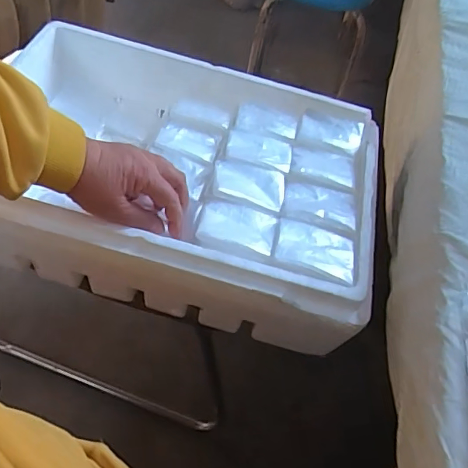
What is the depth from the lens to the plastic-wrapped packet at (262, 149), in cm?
58.5
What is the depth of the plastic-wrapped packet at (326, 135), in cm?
61.5
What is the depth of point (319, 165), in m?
0.57
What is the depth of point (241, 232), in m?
0.48
